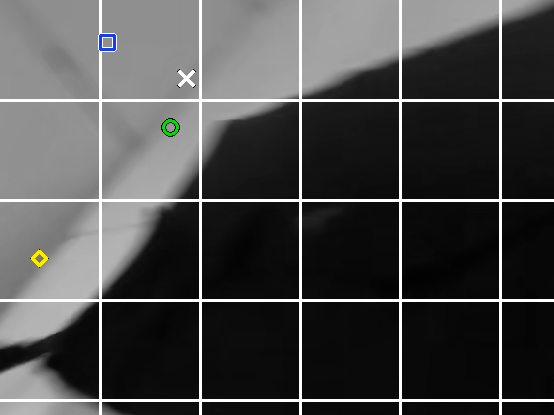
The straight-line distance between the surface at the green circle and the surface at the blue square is 16.8 cm.
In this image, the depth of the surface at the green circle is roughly 100.9 cm.
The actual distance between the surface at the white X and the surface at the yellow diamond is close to 40.0 cm.
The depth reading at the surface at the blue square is 94.4 cm.
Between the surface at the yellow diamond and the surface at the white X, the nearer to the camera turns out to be the surface at the yellow diamond.
